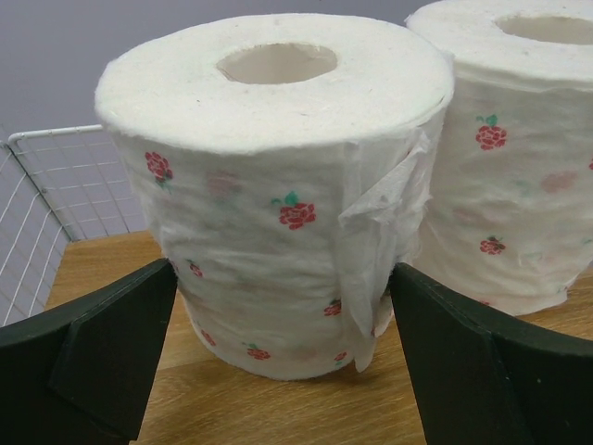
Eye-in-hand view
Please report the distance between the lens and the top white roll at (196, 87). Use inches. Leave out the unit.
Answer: 3.6
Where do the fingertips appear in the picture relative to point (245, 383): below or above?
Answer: above
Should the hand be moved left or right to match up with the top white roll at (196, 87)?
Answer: left
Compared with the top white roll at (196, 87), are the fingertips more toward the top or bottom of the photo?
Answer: bottom
